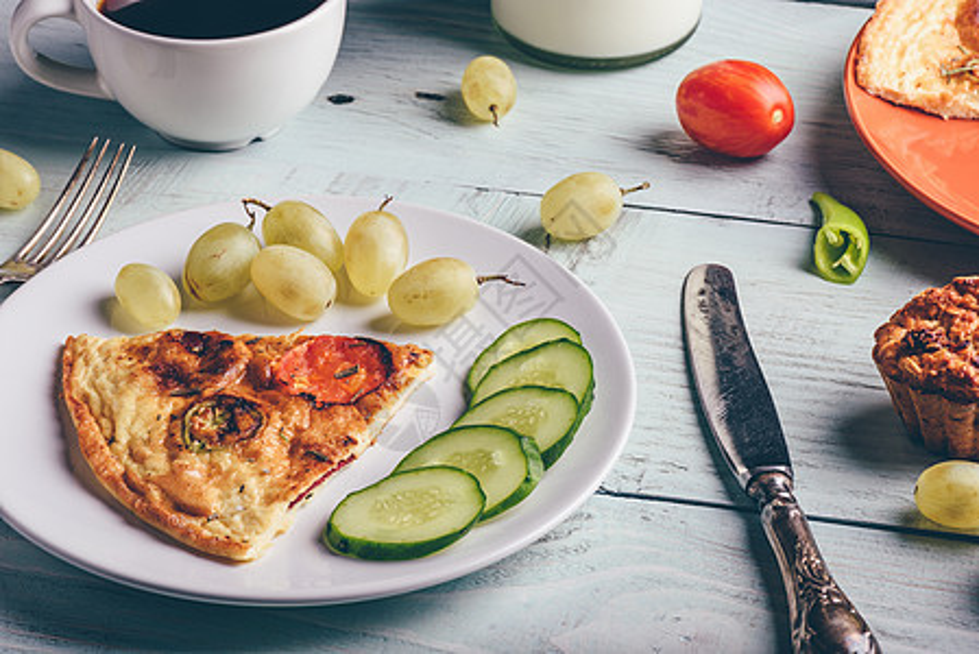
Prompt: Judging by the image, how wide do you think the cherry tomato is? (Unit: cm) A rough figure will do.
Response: 4 cm

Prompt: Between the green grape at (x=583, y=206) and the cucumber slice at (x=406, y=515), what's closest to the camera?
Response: the cucumber slice

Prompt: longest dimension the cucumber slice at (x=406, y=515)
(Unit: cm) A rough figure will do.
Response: 5 cm

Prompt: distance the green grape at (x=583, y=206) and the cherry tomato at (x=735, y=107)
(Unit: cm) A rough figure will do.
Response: 9 cm

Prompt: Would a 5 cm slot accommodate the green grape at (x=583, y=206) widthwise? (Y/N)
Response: Y

